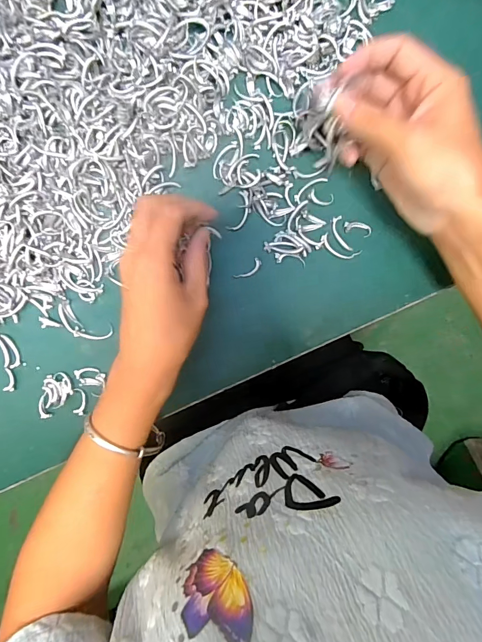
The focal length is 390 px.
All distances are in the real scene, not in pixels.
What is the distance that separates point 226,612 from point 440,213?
0.829 feet

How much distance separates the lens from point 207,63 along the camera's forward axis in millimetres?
298

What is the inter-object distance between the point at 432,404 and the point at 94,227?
1073 mm

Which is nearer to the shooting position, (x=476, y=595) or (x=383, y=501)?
(x=476, y=595)

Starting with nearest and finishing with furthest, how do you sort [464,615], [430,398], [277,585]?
[464,615], [277,585], [430,398]

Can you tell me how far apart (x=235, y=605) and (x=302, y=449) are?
0.118 m

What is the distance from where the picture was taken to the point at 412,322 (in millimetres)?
1086

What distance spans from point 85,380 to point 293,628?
23.7 centimetres

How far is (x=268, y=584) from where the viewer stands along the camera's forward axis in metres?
0.183

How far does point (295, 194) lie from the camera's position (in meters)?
0.316

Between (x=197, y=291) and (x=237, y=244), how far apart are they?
73mm

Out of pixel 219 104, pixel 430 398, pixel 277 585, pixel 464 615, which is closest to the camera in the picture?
pixel 464 615

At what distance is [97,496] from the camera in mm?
265

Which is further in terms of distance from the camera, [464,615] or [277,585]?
[277,585]

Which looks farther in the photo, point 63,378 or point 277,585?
point 63,378

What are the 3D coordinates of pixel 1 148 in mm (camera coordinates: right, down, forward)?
(-186, -131, 304)

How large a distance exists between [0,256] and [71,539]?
0.735 ft

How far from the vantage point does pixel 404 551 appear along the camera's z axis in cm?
17.8

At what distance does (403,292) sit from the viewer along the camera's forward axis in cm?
32.5

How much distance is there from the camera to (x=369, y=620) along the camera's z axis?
16.5 centimetres

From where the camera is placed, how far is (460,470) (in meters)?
1.128

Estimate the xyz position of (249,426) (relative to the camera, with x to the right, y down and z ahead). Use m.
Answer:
(0.007, 0.097, 0.338)

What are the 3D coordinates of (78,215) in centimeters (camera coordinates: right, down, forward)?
(-13.0, -8.1, 30.9)
